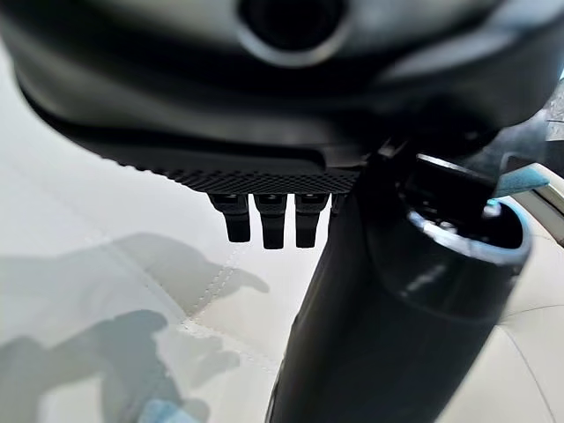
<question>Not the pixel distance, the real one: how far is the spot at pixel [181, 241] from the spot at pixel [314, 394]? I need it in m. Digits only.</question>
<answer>0.188</answer>
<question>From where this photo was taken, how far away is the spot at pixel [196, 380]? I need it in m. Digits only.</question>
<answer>0.186</answer>
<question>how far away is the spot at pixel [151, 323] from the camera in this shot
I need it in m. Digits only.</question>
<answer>0.181</answer>
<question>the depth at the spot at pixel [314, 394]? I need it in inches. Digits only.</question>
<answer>2.5</answer>
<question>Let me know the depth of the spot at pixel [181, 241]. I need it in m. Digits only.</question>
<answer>0.222</answer>
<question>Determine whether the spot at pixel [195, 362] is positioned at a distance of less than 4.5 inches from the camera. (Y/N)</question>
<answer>N</answer>
